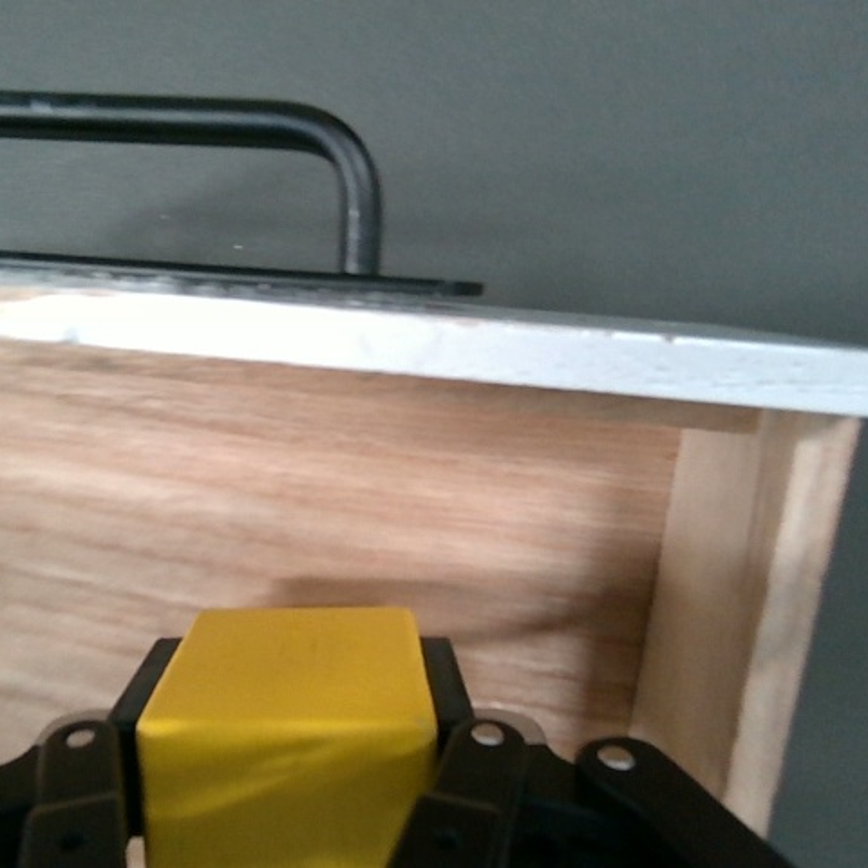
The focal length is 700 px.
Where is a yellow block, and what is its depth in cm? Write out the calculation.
Location: (286, 731)
Opposite edges: (138, 737), (434, 737)
Size in pixels = 434 - 138 = 296 px
Physical size ≈ 4.6 cm
Distance = focal length · physical size / size in pixels = 700 · 4.6 / 296 = 10.9 cm
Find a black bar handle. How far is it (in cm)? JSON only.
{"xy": [270, 125], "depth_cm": 13.3}
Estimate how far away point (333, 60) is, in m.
0.25
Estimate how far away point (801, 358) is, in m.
0.10
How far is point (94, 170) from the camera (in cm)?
26.9
